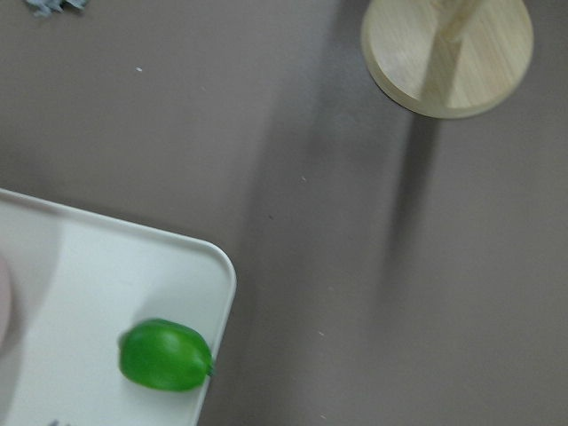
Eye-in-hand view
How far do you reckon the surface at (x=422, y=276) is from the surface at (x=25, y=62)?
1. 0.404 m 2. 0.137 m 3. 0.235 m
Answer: 1.
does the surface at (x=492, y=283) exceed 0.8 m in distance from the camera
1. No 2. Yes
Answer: 1.
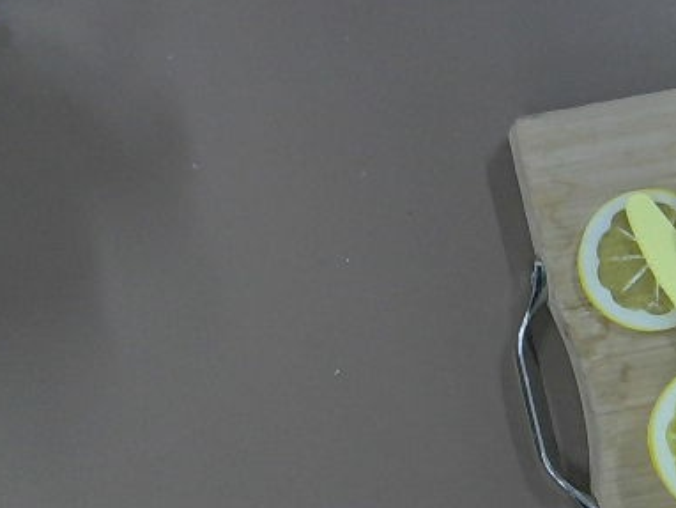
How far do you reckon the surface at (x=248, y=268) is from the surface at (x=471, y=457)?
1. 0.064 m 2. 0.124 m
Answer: 2.
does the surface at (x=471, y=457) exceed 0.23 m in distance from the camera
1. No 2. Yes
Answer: 2.
